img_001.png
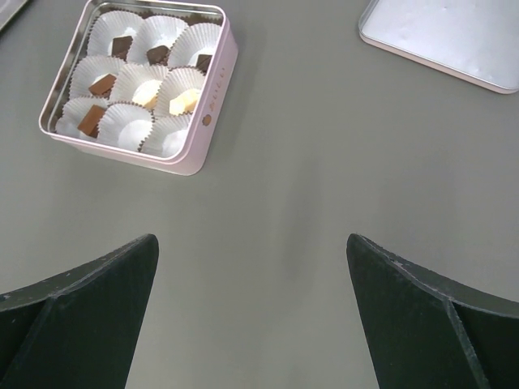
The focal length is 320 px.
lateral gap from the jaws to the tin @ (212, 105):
left: 4.7 cm
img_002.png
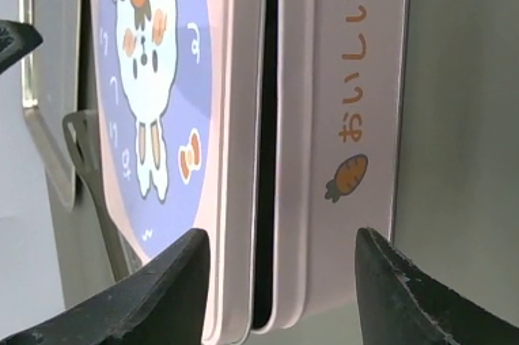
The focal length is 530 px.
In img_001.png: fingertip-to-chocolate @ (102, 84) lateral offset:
left: 18.5 cm
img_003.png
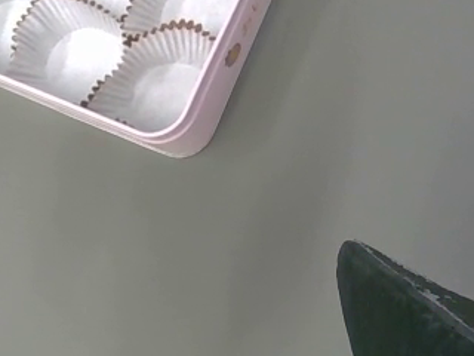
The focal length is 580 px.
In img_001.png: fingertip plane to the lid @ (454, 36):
27.0 cm
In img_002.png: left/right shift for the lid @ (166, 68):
left: 4.4 cm
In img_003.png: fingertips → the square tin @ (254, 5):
19.6 cm
